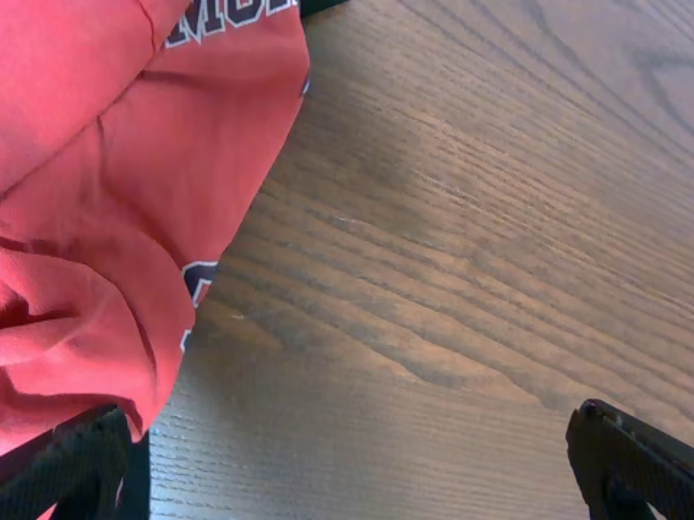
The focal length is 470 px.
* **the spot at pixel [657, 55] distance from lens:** 0.337 metres
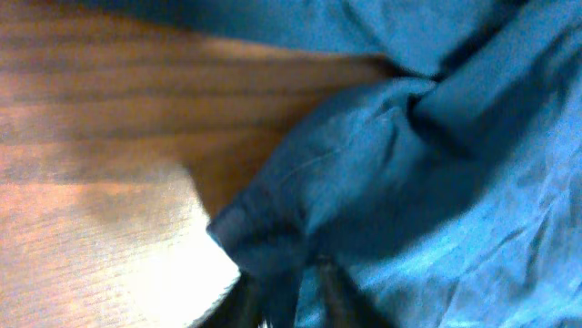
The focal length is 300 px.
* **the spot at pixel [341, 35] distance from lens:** 0.141 metres
